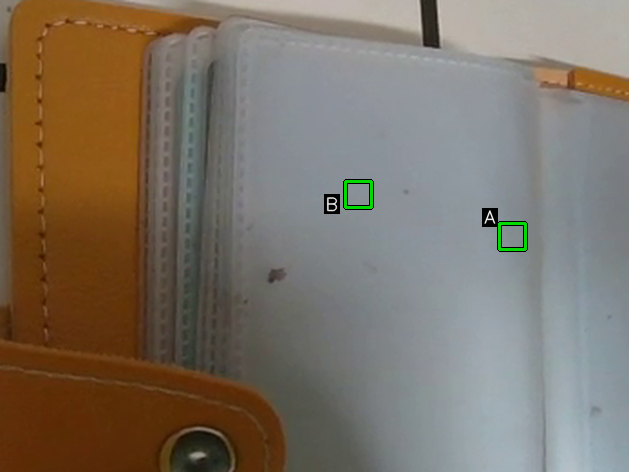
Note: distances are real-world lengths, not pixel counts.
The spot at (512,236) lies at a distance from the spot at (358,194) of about 0.031 m.
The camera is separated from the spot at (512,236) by 0.122 m.
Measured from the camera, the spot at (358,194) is 0.108 m away.
